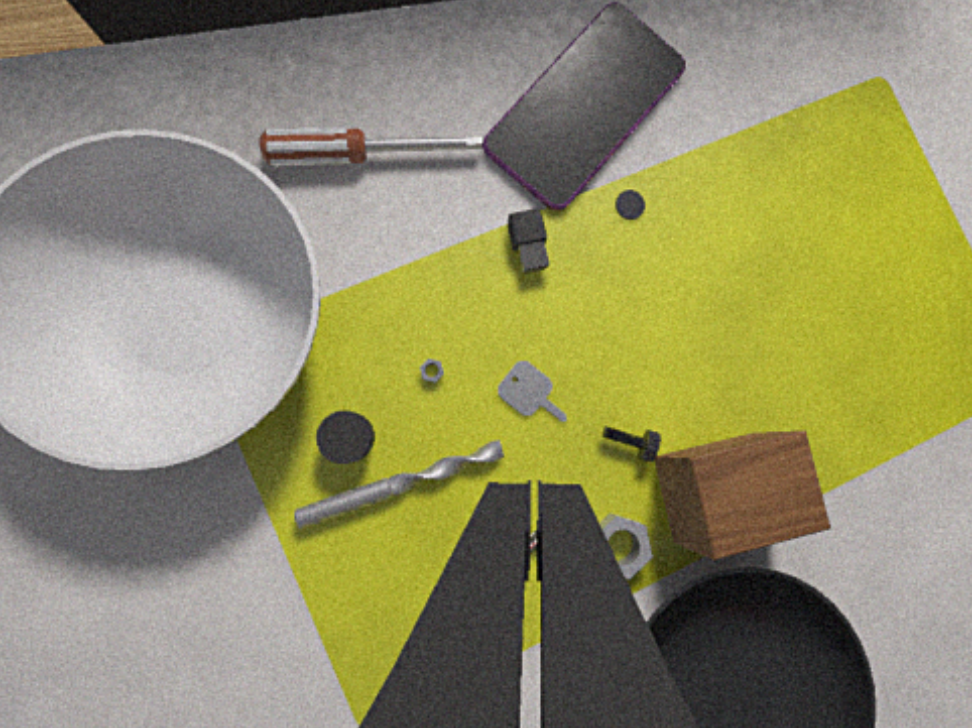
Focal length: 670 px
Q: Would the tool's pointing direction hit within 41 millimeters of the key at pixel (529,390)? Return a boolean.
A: False
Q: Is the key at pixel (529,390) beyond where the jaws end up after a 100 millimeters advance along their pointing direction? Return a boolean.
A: True
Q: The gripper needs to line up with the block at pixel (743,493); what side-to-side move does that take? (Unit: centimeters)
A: Measured left/right from the fingertips, the block at pixel (743,493) sits 11 centimeters right.
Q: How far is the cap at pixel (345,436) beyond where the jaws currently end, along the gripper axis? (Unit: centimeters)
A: The cap at pixel (345,436) lies ahead of the gripper tips, along the gripper axis, by 25 centimeters.
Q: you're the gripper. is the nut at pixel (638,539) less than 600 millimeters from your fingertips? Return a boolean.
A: True
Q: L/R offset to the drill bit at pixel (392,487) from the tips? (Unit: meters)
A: To be in line with the drill bit at pixel (392,487), the fingertips should slide 0.09 meters left.
